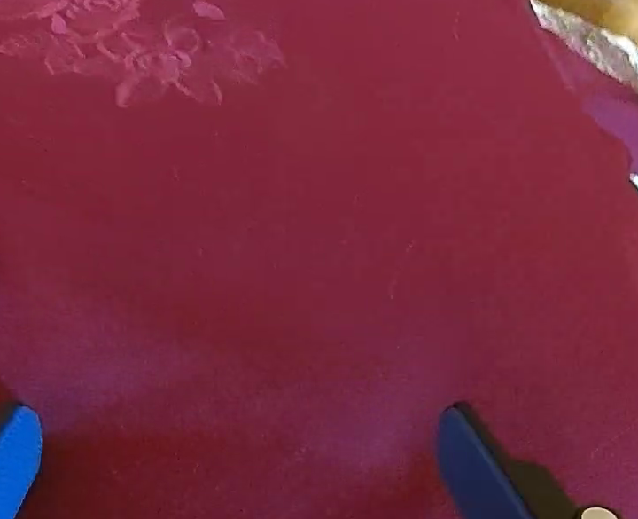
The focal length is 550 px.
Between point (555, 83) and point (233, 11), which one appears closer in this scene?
point (233, 11)

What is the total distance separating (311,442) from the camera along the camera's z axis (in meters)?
0.124

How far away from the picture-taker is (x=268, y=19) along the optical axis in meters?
0.219

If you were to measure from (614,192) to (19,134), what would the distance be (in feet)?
0.884

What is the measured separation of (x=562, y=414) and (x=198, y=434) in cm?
11.4

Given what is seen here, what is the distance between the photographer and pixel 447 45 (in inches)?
10.36

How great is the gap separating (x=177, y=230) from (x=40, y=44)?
0.094 metres

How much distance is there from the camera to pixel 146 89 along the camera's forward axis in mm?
171

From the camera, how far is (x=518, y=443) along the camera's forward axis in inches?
5.74

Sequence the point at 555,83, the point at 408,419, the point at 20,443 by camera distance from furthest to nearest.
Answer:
the point at 555,83
the point at 408,419
the point at 20,443

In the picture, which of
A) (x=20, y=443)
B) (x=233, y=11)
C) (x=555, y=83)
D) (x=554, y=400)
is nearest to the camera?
(x=20, y=443)

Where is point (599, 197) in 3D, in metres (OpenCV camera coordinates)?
(0.140, -0.030, 0.245)

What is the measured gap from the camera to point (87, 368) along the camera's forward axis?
11.3 cm

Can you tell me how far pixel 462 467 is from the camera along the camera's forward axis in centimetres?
10.2

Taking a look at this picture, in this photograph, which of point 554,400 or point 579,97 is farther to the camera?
point 579,97

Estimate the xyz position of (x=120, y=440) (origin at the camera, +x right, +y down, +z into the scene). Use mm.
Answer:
(-42, 39, 107)

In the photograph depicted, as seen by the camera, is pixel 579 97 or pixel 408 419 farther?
pixel 579 97

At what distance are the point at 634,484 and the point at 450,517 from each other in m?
0.082

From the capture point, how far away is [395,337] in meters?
0.151

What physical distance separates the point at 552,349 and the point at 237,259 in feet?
0.359

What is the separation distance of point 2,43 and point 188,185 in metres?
0.092

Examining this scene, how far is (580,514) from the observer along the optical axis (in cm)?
7.4

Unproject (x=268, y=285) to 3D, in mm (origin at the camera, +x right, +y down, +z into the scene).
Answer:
(-13, 7, 144)
